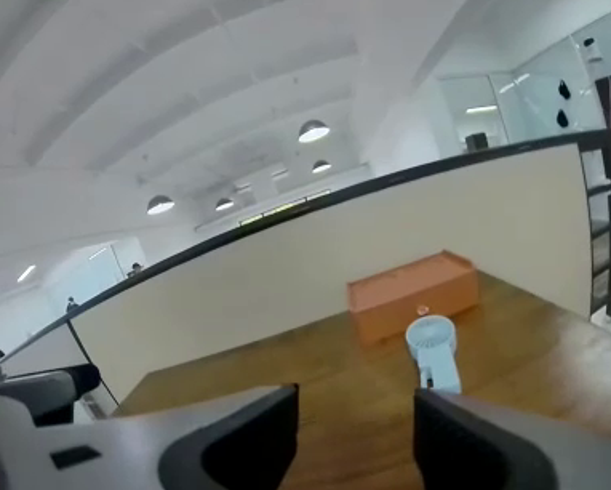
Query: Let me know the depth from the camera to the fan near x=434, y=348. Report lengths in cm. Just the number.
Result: 26.6
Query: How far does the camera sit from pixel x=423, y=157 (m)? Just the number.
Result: 3.209
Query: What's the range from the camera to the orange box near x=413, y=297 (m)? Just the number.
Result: 0.379
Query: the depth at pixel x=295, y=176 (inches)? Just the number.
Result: 225.8
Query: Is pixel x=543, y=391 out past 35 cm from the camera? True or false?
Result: False
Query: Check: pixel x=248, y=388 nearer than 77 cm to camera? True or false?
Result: True
